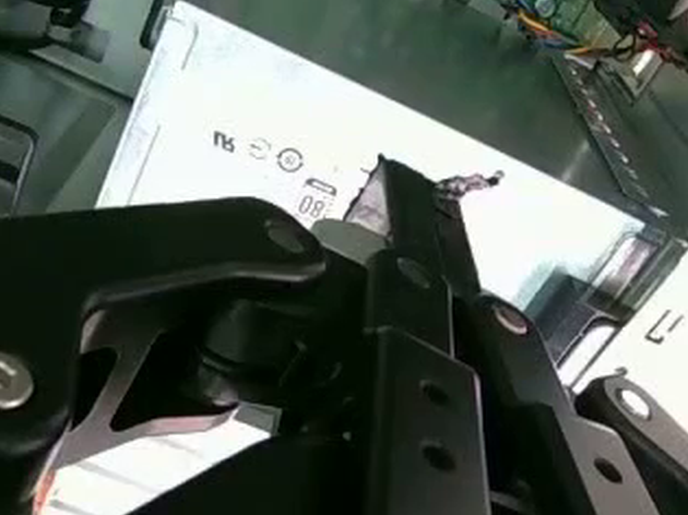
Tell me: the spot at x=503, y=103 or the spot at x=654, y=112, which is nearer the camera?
The spot at x=503, y=103.
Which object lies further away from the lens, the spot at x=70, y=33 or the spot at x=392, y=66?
The spot at x=70, y=33.
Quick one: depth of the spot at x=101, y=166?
31.6 centimetres.
